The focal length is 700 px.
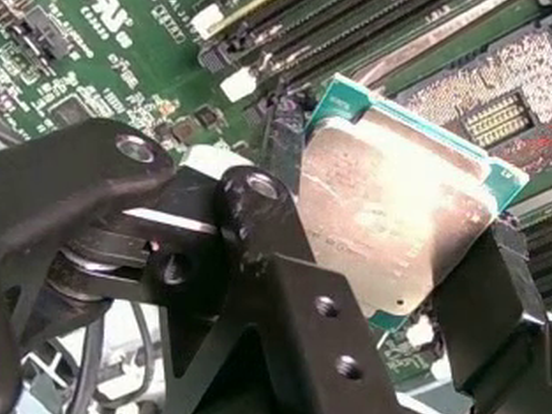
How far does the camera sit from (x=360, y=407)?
0.075 meters

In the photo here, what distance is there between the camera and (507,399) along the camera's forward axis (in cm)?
11.6

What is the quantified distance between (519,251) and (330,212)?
0.040 metres

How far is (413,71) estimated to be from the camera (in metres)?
0.218

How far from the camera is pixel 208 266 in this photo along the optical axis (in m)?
0.116

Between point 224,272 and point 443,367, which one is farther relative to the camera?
point 443,367

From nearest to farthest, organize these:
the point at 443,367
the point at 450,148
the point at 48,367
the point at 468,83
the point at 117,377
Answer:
1. the point at 450,148
2. the point at 468,83
3. the point at 443,367
4. the point at 48,367
5. the point at 117,377

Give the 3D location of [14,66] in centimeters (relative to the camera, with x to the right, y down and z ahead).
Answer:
(-8.3, -4.5, 23.3)

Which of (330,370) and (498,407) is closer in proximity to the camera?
(330,370)

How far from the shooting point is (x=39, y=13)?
0.726ft

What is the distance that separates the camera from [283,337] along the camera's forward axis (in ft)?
0.273

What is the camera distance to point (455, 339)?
0.460ft

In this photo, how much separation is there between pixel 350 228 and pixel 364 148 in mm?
17

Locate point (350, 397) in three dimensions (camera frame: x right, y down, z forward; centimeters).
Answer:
(0.8, 2.1, 7.6)

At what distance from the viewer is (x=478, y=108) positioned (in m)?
0.222

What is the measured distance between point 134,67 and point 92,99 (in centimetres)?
1.9

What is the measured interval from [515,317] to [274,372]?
61mm

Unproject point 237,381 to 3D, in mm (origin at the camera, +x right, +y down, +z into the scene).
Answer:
(-5, 24, 97)

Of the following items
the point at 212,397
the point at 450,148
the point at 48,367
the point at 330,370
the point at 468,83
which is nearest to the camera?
the point at 330,370

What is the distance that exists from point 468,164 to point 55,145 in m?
0.083

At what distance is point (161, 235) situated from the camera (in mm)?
111

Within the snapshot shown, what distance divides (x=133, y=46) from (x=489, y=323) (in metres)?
0.147

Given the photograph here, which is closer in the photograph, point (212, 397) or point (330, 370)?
point (330, 370)
